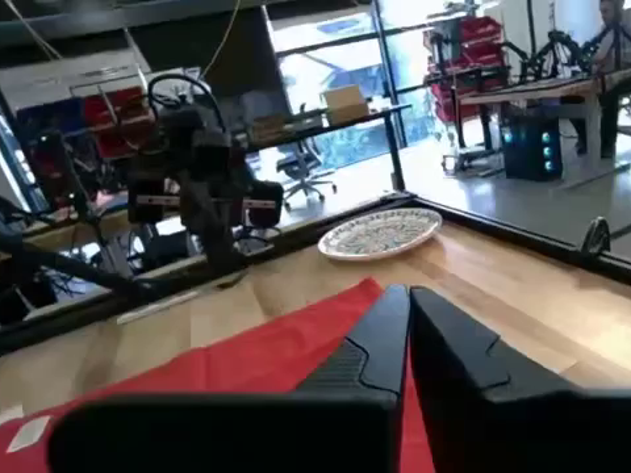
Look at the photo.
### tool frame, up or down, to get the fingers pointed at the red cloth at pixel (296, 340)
down

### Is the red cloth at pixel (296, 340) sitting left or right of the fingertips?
left

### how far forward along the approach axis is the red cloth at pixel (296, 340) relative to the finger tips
approximately 30 centimeters

